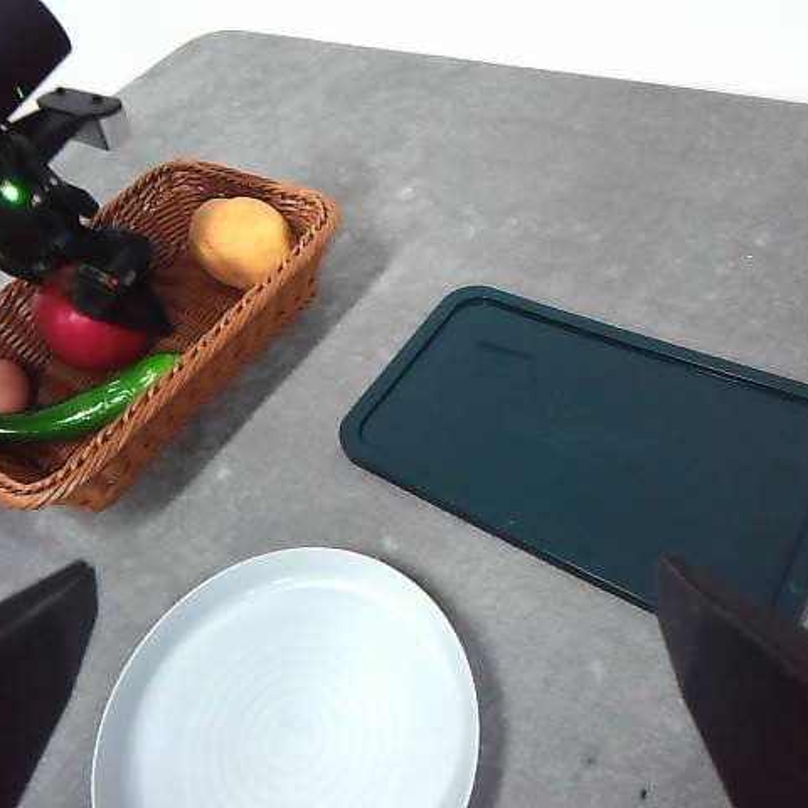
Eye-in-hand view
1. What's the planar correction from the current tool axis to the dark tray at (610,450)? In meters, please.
0.132 metres to the right, then 0.108 metres down
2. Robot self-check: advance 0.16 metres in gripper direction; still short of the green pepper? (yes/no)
yes
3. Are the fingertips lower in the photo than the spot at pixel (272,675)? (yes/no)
no
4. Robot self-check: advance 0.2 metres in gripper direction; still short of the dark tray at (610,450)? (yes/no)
yes
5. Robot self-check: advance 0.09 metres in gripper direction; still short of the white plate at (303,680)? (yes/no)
yes
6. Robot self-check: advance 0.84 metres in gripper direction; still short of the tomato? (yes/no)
no
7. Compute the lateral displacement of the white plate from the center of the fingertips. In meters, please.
0.036 metres to the left
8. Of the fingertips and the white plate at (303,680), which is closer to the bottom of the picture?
the white plate at (303,680)
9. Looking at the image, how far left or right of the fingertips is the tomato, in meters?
0.197 metres to the left
